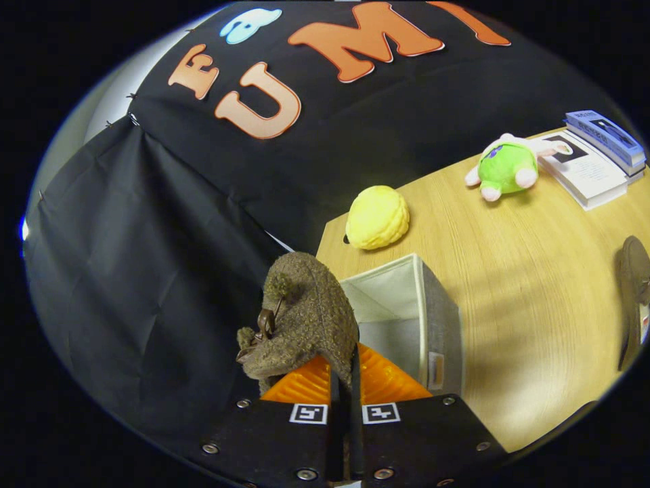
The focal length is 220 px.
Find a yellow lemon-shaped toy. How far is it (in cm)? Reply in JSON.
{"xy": [377, 222], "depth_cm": 46.1}
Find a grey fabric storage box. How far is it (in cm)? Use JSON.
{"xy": [407, 312], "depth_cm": 32.7}
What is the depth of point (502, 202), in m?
0.36
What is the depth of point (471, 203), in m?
0.43
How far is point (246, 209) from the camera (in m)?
0.90
